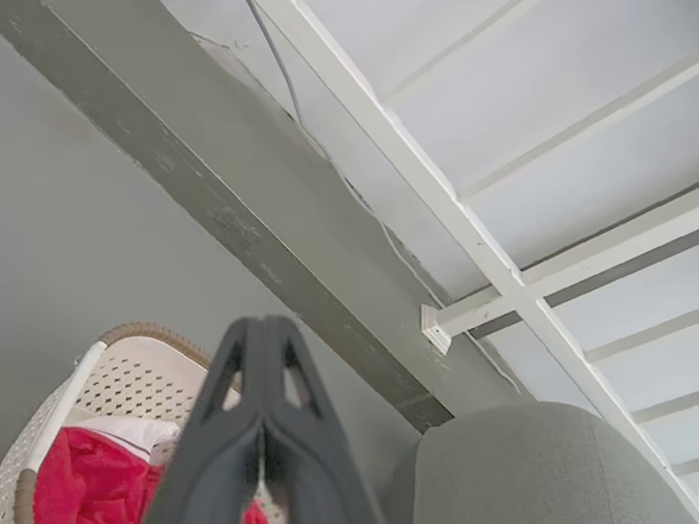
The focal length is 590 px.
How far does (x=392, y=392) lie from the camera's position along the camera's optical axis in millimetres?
950

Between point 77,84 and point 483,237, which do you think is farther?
point 483,237

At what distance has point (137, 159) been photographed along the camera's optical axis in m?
0.733

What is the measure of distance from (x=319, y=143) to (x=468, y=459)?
2.018 ft

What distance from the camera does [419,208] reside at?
1143 mm

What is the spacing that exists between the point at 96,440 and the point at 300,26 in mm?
567

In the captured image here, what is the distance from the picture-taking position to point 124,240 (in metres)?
0.658

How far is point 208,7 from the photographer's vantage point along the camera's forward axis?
0.914 m

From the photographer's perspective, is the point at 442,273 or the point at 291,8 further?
the point at 442,273

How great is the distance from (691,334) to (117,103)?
1028 millimetres

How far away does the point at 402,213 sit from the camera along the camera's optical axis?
1153 mm

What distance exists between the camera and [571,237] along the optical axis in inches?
44.80

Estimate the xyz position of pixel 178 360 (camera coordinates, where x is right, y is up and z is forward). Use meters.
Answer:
(-0.144, -0.083, 0.475)

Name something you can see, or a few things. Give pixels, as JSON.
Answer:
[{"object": "basket", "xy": [4, 513]}]

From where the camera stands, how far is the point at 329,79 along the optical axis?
0.797 meters

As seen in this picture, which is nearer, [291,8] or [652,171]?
[291,8]

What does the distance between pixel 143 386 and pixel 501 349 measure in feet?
3.098

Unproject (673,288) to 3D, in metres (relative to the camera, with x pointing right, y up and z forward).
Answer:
(0.591, -0.051, 1.180)
